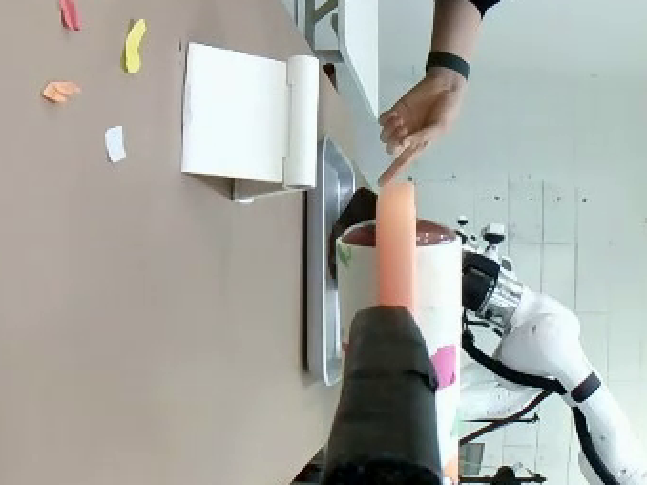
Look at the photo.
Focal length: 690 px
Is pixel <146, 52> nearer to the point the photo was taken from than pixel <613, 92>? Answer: yes
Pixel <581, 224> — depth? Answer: In camera coordinates, pixel <581, 224> has a depth of 3.94 metres.
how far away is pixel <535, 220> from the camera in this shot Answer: From the viewpoint of this photo, pixel <535, 220> is 4.03 metres away.
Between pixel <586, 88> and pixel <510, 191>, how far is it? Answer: distance from pixel <510, 191> to pixel <586, 88> is roughly 0.82 metres
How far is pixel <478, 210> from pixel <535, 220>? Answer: Pixel <478, 210> and pixel <535, 220> are 0.35 metres apart.
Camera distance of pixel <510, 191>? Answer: Relative to the camera, pixel <510, 191> sits at a depth of 4.09 metres.
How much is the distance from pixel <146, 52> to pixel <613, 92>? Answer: The estimated distance from pixel <613, 92> to pixel <146, 52> is 4.08 metres.
